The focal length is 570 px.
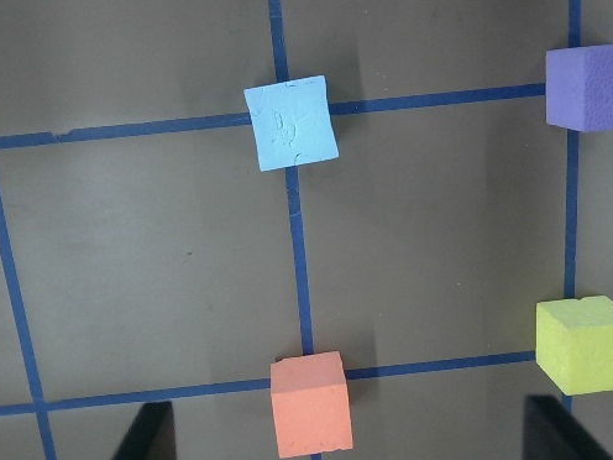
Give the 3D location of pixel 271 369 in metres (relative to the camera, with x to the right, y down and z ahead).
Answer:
(-0.031, 0.121, 0.507)

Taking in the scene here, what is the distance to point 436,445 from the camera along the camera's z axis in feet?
1.815

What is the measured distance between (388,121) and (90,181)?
0.250 m

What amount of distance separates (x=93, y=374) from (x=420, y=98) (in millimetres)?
373

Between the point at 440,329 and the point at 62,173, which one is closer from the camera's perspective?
the point at 62,173

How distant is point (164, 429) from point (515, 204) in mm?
420

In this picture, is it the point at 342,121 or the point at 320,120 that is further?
the point at 342,121

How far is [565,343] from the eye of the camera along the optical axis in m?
0.469

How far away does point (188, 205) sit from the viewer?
48.1cm

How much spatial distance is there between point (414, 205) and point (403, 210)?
0.010 metres

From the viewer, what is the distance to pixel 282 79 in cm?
45.7

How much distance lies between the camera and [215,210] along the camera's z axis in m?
0.483

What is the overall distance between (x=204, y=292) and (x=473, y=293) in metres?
0.237

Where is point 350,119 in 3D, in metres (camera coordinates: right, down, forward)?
(0.036, -0.091, 0.468)

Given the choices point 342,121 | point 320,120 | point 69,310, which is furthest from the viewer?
point 69,310

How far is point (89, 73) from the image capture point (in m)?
0.449

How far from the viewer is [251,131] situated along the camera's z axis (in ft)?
1.531

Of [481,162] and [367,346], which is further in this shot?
[367,346]

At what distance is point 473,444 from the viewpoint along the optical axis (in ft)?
1.819

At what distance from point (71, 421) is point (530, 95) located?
0.493m

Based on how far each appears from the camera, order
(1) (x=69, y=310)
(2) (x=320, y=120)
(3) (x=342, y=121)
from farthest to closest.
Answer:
(1) (x=69, y=310)
(3) (x=342, y=121)
(2) (x=320, y=120)

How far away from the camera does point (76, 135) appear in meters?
0.461

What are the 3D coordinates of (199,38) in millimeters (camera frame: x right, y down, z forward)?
(-84, -150, 445)
